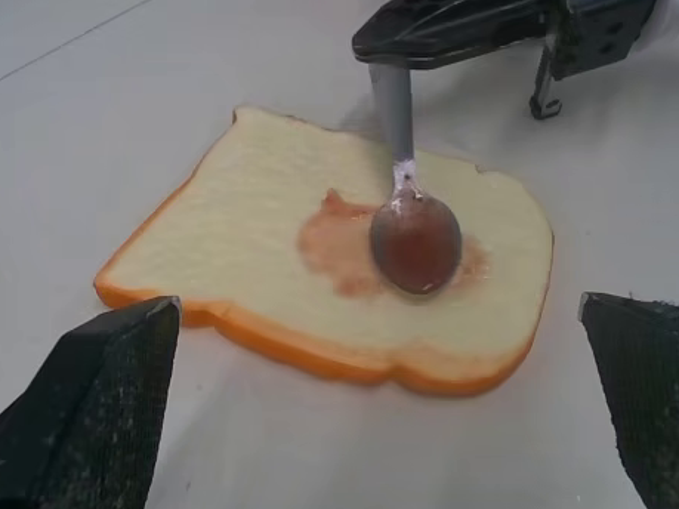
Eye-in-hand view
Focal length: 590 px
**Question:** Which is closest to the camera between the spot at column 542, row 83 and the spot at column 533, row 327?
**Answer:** The spot at column 533, row 327.

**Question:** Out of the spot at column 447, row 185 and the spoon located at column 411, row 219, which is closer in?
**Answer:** The spoon located at column 411, row 219.

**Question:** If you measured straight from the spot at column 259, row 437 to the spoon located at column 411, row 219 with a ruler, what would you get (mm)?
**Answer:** 77 mm.

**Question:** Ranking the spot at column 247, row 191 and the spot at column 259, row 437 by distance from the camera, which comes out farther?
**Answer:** The spot at column 247, row 191.

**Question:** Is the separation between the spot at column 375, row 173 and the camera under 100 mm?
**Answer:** No.

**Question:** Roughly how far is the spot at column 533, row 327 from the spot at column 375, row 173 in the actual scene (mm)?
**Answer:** 85 mm.

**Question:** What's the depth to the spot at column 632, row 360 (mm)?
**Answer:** 84 mm.

